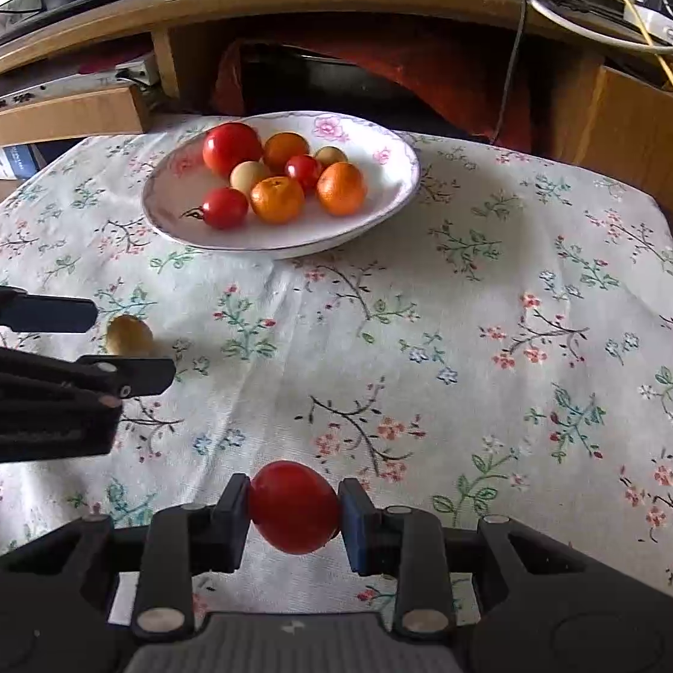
<question>Would the white floral plate located at 175,189 be on the left or right hand side of a person looking over the camera's shoulder?</question>
<answer>left</answer>
<question>Suppose another picture is butted against this photo's left edge. Is the white floral plate located at 175,189 nearer that shared border than the opposite edge?</question>
<answer>yes</answer>
